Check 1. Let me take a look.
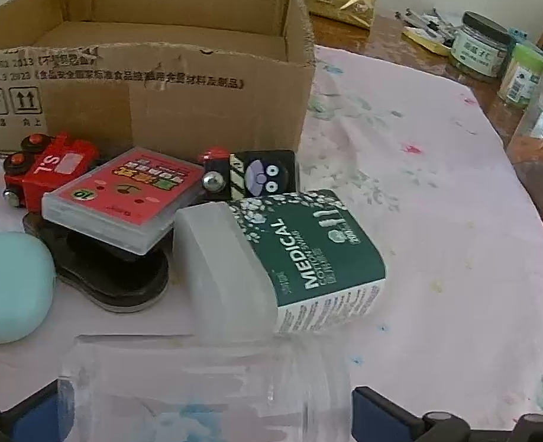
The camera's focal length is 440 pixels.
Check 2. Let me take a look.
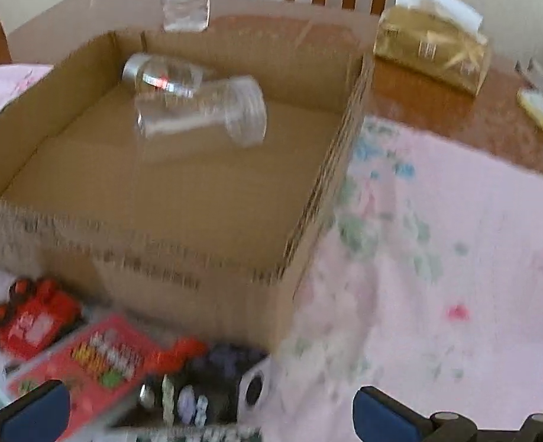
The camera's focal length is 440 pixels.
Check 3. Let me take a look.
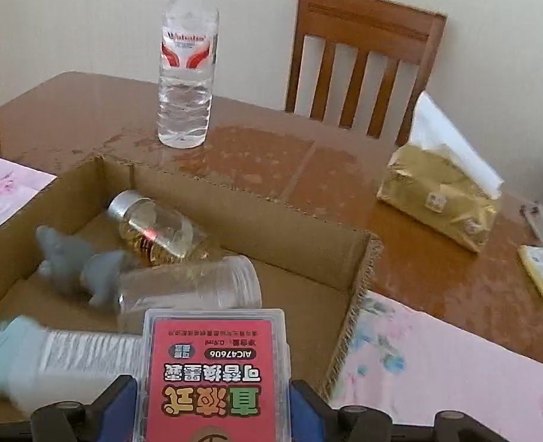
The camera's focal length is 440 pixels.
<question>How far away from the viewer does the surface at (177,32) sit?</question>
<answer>43.3 centimetres.</answer>
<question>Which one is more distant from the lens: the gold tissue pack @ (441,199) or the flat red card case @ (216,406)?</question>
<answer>The gold tissue pack.</answer>
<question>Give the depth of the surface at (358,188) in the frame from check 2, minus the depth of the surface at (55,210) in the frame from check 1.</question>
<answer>15.7 centimetres.</answer>
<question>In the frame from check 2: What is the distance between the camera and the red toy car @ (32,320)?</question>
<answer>21.4 centimetres.</answer>
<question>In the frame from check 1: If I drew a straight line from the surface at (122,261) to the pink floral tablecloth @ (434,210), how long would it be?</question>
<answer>20.1 centimetres.</answer>
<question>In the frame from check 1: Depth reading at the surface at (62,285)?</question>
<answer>19.0 centimetres.</answer>
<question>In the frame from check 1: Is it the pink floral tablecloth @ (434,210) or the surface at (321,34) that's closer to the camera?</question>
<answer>The pink floral tablecloth @ (434,210).</answer>
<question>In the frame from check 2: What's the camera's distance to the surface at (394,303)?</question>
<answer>26.3 centimetres.</answer>
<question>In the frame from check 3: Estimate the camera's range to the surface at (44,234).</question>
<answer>28.0 centimetres.</answer>
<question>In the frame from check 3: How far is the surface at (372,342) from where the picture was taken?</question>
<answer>32.9 centimetres.</answer>
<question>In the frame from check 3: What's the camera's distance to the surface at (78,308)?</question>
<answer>29.7 centimetres.</answer>
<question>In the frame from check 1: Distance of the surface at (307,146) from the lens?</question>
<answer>30.7 centimetres.</answer>
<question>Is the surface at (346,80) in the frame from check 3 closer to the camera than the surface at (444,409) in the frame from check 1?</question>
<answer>No.</answer>
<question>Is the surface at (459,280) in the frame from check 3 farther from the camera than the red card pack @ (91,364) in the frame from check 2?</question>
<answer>Yes.</answer>
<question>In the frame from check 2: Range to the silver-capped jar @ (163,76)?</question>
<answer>35.0 centimetres.</answer>
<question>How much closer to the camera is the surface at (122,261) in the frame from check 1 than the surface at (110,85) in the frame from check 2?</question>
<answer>21.5 centimetres.</answer>
